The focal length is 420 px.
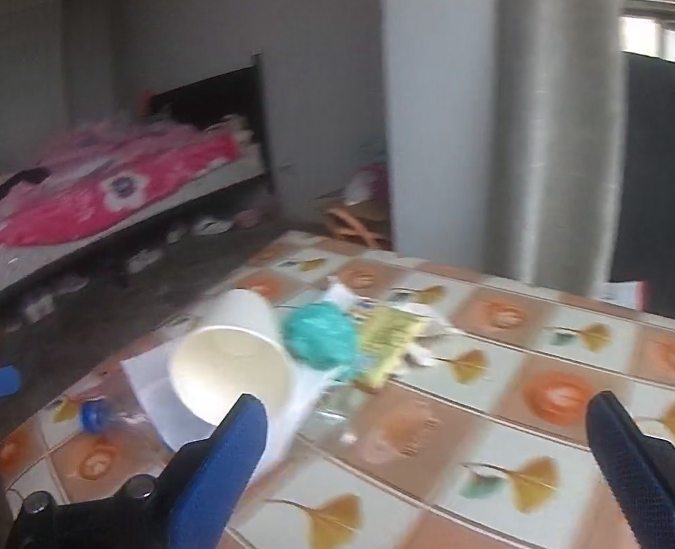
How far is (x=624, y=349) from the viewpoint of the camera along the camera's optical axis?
12.66 inches

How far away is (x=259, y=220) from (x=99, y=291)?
1060 millimetres

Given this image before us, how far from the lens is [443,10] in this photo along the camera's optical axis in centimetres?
78.8

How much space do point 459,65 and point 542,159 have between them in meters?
0.289

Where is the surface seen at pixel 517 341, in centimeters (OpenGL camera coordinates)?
(16.9, -6.4, -36.9)

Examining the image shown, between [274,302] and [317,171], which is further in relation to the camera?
[317,171]

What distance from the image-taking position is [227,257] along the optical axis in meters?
2.130

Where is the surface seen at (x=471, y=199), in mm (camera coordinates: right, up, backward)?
(305, 177, -928)

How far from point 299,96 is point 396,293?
191.2 cm

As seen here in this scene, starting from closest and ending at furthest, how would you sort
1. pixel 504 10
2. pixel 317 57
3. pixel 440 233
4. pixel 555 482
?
pixel 555 482, pixel 504 10, pixel 440 233, pixel 317 57

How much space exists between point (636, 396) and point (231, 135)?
8.362 ft

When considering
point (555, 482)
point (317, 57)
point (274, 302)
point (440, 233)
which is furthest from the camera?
point (317, 57)

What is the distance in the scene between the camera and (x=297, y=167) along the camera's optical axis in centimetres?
231.7

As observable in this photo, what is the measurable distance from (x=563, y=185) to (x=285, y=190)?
1.894 metres

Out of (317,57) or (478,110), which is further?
(317,57)

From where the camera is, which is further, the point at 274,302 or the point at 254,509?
the point at 274,302

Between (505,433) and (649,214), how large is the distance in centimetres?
71.0

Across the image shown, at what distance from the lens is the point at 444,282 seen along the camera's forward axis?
19.65 inches

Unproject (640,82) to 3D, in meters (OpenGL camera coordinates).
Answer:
(0.572, 0.396, -0.606)

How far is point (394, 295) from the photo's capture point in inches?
19.28

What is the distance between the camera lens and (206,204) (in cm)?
251.8

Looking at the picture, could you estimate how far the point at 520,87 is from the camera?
0.700 m

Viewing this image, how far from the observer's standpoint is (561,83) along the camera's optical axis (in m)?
0.669
